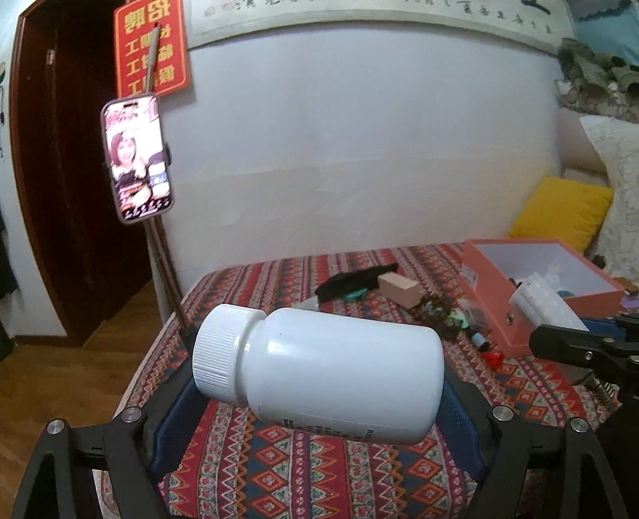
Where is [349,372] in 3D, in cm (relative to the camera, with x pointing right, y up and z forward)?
(1.0, -3.4, 7.5)

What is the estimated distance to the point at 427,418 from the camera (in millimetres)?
68

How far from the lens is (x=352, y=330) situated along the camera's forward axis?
3.37 inches

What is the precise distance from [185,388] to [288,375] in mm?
41

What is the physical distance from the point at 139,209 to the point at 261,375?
1.089 feet

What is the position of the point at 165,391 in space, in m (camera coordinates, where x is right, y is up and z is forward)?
(-0.056, -0.045, 0.070)

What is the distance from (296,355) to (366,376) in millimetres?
24

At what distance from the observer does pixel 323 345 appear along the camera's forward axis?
3.17 inches

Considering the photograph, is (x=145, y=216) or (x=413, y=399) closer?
(x=413, y=399)

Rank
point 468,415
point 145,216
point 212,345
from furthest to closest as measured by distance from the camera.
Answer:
point 145,216, point 212,345, point 468,415

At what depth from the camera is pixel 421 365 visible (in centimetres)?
7.5

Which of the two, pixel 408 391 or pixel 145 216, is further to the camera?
pixel 145 216

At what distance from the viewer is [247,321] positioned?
0.291ft

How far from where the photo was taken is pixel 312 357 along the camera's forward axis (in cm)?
7.8

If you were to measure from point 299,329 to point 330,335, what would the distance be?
11mm

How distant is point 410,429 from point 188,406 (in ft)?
0.264

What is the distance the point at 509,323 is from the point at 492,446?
1.434 ft

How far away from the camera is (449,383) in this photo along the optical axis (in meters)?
0.075

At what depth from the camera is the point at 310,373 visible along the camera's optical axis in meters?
0.075

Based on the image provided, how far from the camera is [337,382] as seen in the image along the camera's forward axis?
0.242 ft

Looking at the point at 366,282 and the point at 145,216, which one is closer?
the point at 145,216

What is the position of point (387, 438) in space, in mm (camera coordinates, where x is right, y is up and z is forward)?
(25, -61, 72)

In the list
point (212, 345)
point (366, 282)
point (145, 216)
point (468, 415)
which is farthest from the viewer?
point (366, 282)
